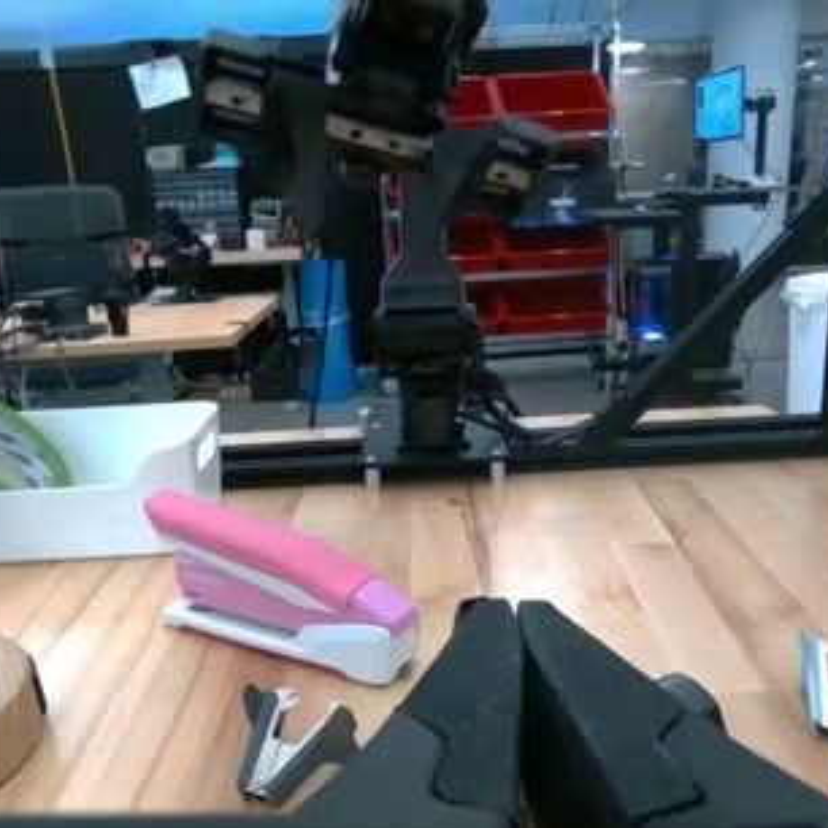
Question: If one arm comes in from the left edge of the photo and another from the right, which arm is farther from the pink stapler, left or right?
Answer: right

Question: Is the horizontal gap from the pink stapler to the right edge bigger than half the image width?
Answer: yes

